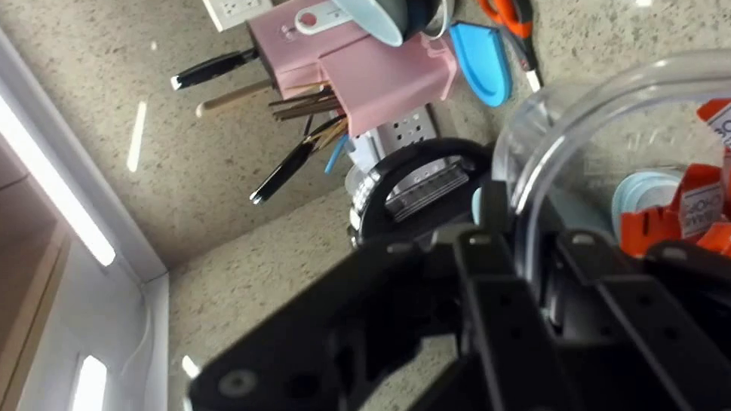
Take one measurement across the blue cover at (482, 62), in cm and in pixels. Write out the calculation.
Physical size: about 10.0 cm
Endpoints: (472, 24), (495, 106)
Apparent size = sqrt((495 - 472)^2 + (106 - 24)^2) = 85 px
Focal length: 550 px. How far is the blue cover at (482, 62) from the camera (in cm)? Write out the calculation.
Distance from the camera = focal length * physical size / apparent size = 550 * 10.0 / 85 = 64.7 cm
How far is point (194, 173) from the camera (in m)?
1.083
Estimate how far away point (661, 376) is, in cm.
8.0
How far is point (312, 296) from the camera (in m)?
0.106
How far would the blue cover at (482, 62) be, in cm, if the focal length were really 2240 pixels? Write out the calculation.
Distance from the camera = focal length * physical size / apparent size = 2240 * 10.0 / 85 = 263.5 cm
